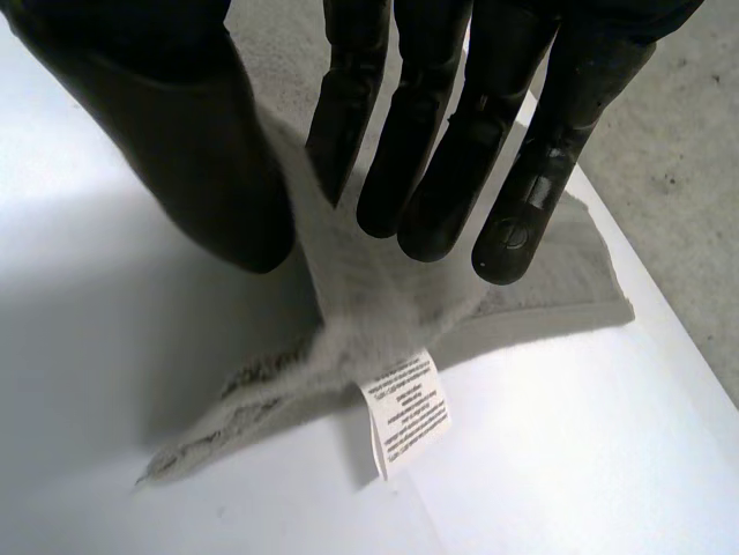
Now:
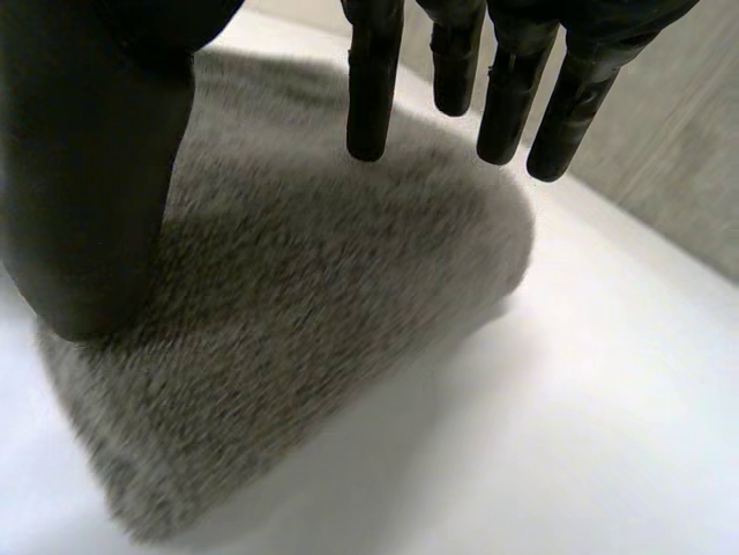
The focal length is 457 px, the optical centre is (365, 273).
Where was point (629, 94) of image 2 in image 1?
out of view
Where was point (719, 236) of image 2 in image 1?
[597, 140]
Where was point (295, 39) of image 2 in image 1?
out of view
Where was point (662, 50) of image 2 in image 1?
out of view
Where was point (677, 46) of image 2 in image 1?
out of view
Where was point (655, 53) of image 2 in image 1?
out of view
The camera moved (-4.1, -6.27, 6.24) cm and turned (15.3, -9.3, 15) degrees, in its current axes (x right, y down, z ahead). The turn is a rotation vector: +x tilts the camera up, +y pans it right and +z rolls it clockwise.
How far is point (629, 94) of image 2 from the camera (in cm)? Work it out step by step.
In image 1: out of view, so can't triangulate
Depth by eye ≈ 56.3 cm
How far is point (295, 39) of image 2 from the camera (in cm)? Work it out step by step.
In image 1: out of view, so can't triangulate
Depth by eye ≈ 68.3 cm
